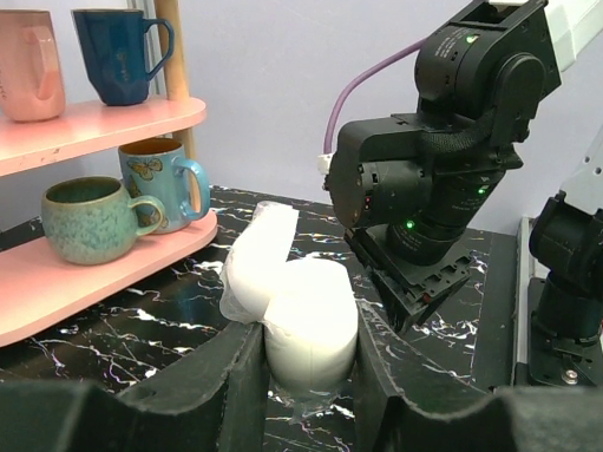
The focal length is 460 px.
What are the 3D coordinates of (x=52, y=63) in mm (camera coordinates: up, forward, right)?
(174, 506, -266)

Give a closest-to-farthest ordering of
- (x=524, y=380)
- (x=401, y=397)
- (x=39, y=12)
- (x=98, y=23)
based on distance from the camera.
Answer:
(x=401, y=397)
(x=524, y=380)
(x=39, y=12)
(x=98, y=23)

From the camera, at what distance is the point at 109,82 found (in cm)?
59.6

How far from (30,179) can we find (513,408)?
0.854 m

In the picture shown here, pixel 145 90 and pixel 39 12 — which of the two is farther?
pixel 145 90

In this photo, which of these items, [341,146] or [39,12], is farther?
[39,12]

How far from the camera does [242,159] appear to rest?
35.89 inches

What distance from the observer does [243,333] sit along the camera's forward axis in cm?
10.7

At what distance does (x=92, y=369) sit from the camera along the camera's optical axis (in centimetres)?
44.8

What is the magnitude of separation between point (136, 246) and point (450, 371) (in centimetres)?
42.1

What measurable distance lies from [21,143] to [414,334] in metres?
0.447

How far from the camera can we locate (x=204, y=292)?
56.9 cm

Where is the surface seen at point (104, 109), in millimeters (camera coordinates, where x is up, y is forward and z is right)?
(149, 603, -252)

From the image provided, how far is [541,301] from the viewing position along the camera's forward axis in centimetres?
48.4

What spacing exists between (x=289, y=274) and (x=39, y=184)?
2.550 ft

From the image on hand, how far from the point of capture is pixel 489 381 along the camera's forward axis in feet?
1.413

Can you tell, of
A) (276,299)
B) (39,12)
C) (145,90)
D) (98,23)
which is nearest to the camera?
(276,299)

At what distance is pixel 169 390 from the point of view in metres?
0.074

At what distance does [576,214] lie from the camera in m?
0.420

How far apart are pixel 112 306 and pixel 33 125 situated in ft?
0.724

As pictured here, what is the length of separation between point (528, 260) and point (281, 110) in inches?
18.95

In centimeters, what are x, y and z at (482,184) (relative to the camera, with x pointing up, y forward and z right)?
(2.8, 31.5, 12.5)

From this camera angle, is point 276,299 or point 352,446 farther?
point 276,299
